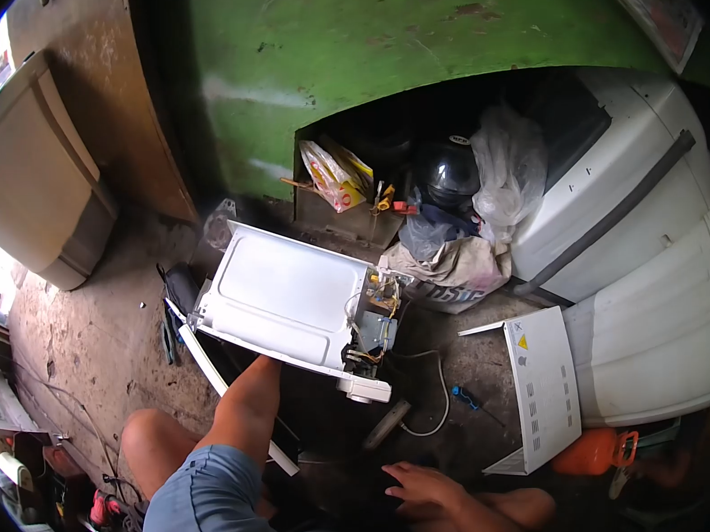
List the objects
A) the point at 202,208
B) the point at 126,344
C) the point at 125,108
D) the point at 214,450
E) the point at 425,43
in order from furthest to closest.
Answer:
the point at 202,208 → the point at 126,344 → the point at 125,108 → the point at 425,43 → the point at 214,450

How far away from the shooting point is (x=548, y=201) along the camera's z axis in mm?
581

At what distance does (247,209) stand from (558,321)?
1059mm

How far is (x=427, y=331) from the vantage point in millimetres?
845

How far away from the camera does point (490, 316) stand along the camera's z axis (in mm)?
914

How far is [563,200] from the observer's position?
0.53 m

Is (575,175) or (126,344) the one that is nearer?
(575,175)

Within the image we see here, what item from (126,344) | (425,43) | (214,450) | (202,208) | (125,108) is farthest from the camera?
(202,208)

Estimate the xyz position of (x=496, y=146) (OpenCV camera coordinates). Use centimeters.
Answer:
(37.3, -31.2, 61.1)

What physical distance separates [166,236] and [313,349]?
747mm

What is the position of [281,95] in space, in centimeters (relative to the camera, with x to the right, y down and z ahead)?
(-14.7, -34.1, 46.7)

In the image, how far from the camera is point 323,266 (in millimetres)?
611

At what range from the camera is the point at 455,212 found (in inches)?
29.97

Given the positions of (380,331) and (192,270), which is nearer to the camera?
(380,331)

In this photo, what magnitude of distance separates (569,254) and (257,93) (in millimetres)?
841

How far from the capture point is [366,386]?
50.3 cm

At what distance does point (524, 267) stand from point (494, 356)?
1.090 ft

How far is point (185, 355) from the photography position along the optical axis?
664mm

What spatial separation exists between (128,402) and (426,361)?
0.92 m

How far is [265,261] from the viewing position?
1.925 ft

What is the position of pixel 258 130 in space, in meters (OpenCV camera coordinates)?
(-0.223, -0.316, 0.563)

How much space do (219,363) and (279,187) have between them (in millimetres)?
511

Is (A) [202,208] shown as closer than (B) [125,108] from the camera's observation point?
No
